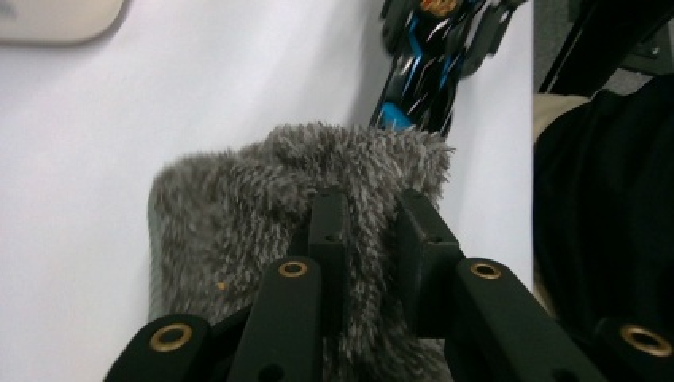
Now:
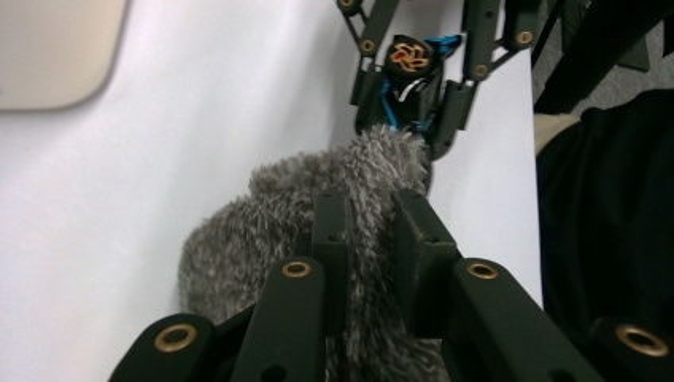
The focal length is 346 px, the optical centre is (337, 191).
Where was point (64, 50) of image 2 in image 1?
out of view
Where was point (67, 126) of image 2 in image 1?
[75, 60]
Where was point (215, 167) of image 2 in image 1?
[213, 104]
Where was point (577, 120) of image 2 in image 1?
[586, 101]
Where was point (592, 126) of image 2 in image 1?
[599, 106]
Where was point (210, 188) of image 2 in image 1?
[206, 122]
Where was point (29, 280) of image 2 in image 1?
[27, 194]
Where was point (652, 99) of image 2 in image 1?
[661, 84]
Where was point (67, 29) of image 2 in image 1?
out of view
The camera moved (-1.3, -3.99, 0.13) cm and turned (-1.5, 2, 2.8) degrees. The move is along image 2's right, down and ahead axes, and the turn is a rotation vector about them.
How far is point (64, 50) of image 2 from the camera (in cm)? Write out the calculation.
Match in image 1: out of view, so can't triangulate
Estimated depth ≈ 21.1 cm
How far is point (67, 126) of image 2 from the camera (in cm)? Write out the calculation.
Match in image 1: (75, 60)
Lens distortion: small
Corrected for the turn = (75, 60) rotated by (1.5, -2, -2.8) degrees = (46, 59)
Shift in y = 59 − 126 = -67 px
Pixels from centre = 59 − 191 = -132 px
Depth = (focal length × move down − pixels from centre × move ahead) ÷ shift = (346 × (-3.99) − (-132) × 0.13) ÷ (-67) = (-1380.54 − (-17.16)) ÷ (-67) = -1363.38 ÷ (-67) = 20.3 cm
